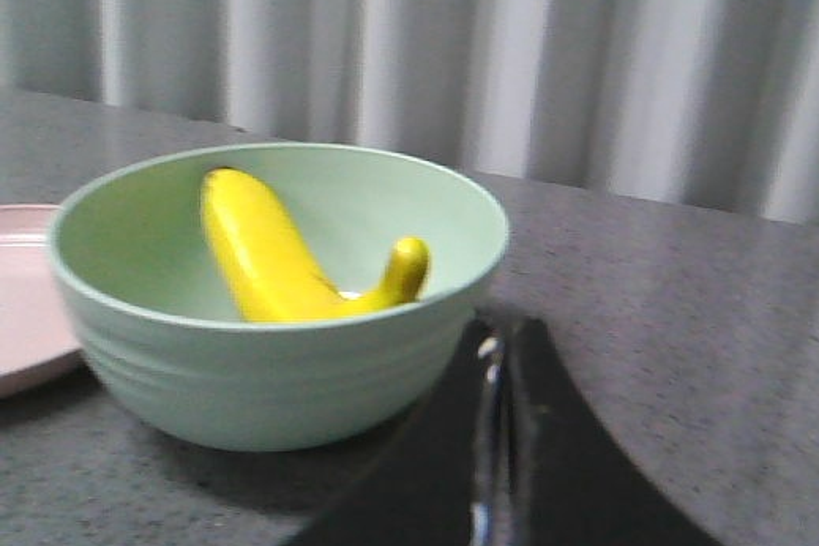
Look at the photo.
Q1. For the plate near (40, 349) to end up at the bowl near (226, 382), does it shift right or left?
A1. Right

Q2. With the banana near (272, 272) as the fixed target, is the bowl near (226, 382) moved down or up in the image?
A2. Up

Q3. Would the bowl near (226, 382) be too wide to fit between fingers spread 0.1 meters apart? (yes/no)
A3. Yes

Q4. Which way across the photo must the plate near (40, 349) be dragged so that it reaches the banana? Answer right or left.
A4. Right

